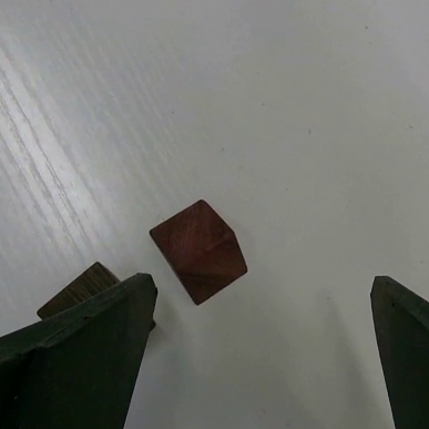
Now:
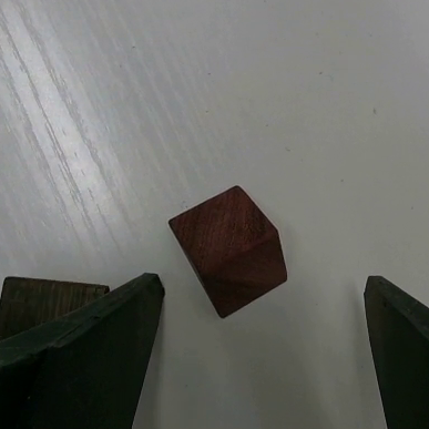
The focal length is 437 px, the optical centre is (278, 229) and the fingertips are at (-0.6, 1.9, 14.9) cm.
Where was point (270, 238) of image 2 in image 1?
[228, 239]
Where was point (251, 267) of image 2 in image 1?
[215, 262]
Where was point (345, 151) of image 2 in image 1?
[289, 166]
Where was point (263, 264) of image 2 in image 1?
[225, 259]
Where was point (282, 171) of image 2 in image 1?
[237, 185]
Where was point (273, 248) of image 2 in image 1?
[232, 247]
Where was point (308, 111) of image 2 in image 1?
[256, 136]
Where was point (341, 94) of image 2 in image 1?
[283, 121]
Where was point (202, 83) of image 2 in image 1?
[168, 120]
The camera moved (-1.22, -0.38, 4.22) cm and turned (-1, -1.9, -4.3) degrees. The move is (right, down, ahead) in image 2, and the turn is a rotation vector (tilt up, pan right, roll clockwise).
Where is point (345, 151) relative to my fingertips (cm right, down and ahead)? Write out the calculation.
Match in image 1: (289, 166)
Lens distortion: small
With the camera's turn undone = (289, 166) rotated by (1, 1.9, 4.3) degrees = (309, 160)
Disparity in x = 309 - 345 = -36 px
Pixels from centre = 309 - 278 = 31 px
Depth = (focal length * move right - pixels from centre * move ahead) / disparity = (437 * (-1.22) - 31 * 4.22) / (-36) = (-533.14 - 130.82) / (-36) = -663.96 / (-36) = 18.4 cm
Right of the camera = (x - centre x) * depth / focal length = (345 - 278) * 18.4 / 437 = 2.8 cm
Down from the camera = (y - centre y) * depth / focal length = (151 - 229) * 18.4 / 437 = -3.3 cm
Offset = (right, down, depth) - fingertips = (2.8, -3.3, 18.4) - (-0.6, 1.9, 14.9) = (3.4, -5.2, 3.5) cm
Would closing now pinch that exact spot? no
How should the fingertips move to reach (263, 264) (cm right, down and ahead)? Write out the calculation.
Match in image 1: (225, 259)
Lens distortion: small
With the camera's turn undone = (225, 259) rotated by (1, 1.9, 4.3) degrees = (238, 248)
Disparity in x = 238 - 263 = -25 px
Pixels from centre = 238 - 278 = -40 px
Depth = (focal length * move right - pixels from centre * move ahead) / disparity = (437 * (-1.22) - (-40) * 4.22) / (-25) = (-533.14 - (-168.8)) / (-25) = -364.34 / (-25) = 14.6 cm
Right of the camera = (x - centre x) * depth / focal length = (263 - 278) * 14.6 / 437 = -0.5 cm
Down from the camera = (y - centre y) * depth / focal length = (264 - 229) * 14.6 / 437 = 1.2 cm
Offset = (right, down, depth) - fingertips = (-0.5, 1.2, 14.6) - (-0.6, 1.9, 14.9) = (0.1, -0.7, -0.3) cm
Would closing now pinch that exact spot? yes
